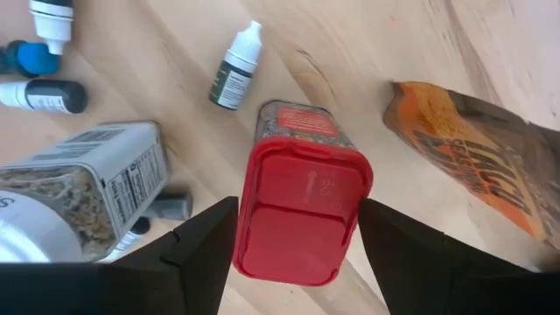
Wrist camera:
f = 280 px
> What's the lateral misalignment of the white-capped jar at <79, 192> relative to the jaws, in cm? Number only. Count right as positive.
-8.8
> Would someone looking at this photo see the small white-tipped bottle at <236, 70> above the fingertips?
yes
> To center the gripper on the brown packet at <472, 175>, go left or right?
right
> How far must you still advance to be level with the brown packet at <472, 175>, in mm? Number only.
8
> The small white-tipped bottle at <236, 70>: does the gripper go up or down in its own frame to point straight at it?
up
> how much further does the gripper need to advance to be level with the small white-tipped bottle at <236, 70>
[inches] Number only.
2.6
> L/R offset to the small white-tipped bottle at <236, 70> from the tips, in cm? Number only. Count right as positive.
-3.3
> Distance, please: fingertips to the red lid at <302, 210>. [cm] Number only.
0.4
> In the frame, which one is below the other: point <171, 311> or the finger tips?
point <171, 311>
